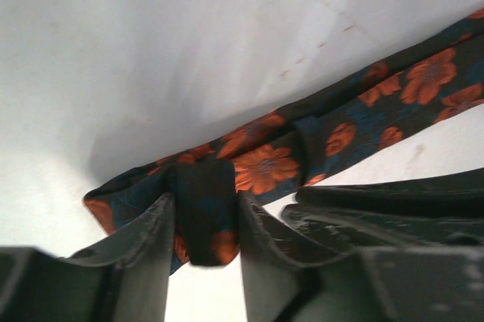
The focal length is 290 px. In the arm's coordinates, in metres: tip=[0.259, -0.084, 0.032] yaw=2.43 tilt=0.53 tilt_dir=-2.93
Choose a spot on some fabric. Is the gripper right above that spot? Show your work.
Fabric: at (304, 142)
Where the gripper would land: (203, 195)
Error right in the image ≈ 0.066 m
Error up in the image ≈ 0.016 m
Image right, in the arm's axes = (cos(yaw), sin(yaw)) = (cos(2.43), sin(2.43)) = (-0.757, 0.653)
Image up, in the arm's axes = (-sin(yaw), cos(yaw)) = (-0.653, -0.757)
Move = error right × image right + error up × image up = 0.066 × (-0.757, 0.653) + 0.016 × (-0.653, -0.757) = (-0.060, 0.031) m
New position = tip + move = (0.259, -0.084) + (-0.060, 0.031) = (0.199, -0.053) m
Distance to move = √((-0.060)² + 0.031²) = 0.068 m
Lined up (within 0.02 m)? 0.068 ≥ 0.02, so no
